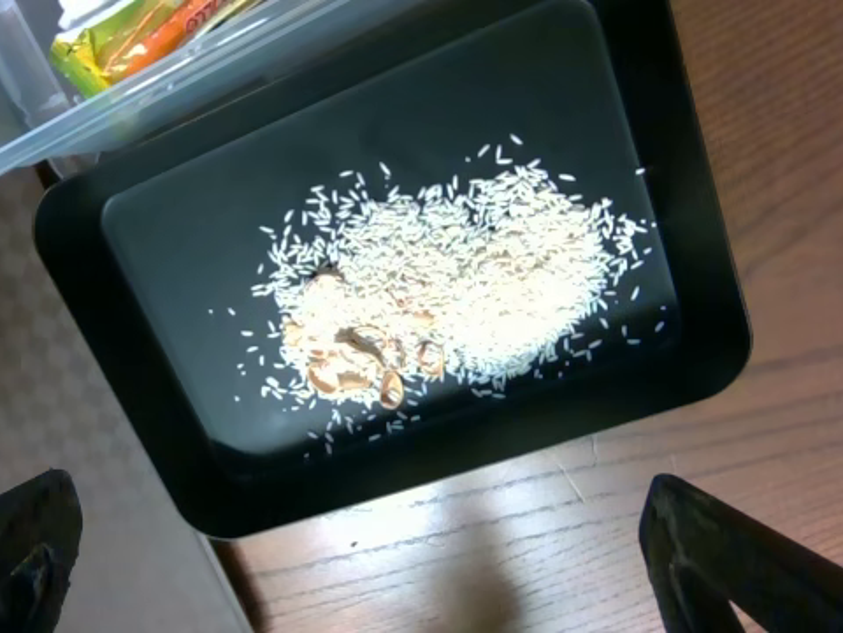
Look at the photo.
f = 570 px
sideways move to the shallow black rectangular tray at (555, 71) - right: 9 centimetres
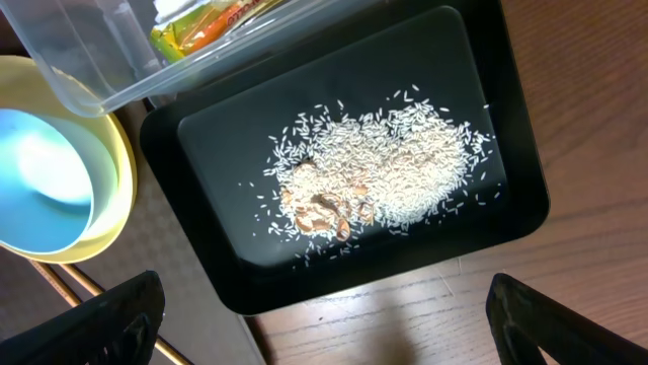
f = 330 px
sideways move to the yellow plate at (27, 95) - left: 26 centimetres
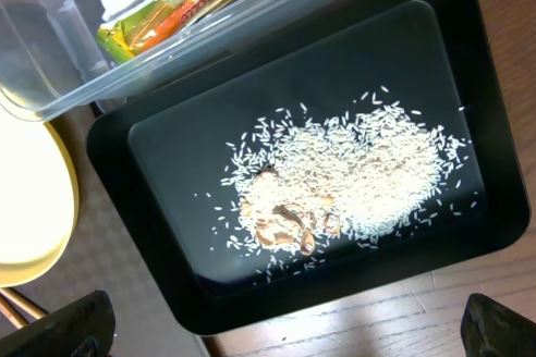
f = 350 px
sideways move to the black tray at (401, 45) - right: 8 centimetres
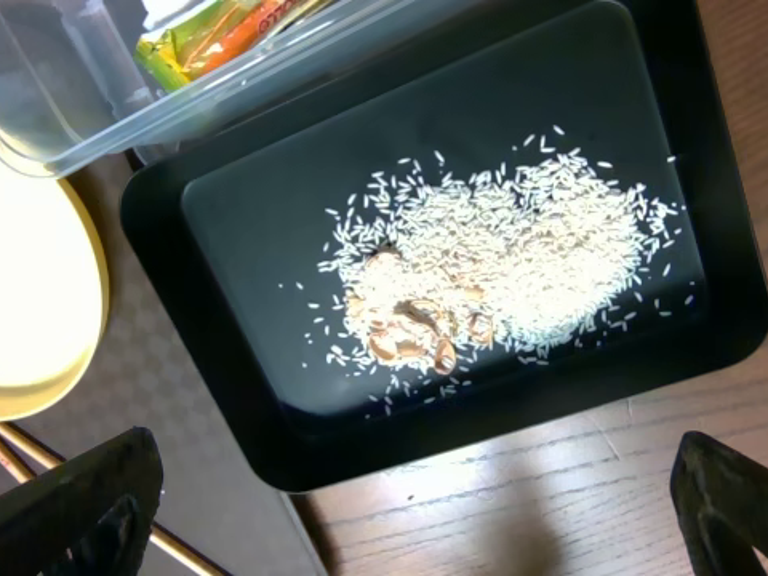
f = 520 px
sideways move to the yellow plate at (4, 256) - left: 24 centimetres
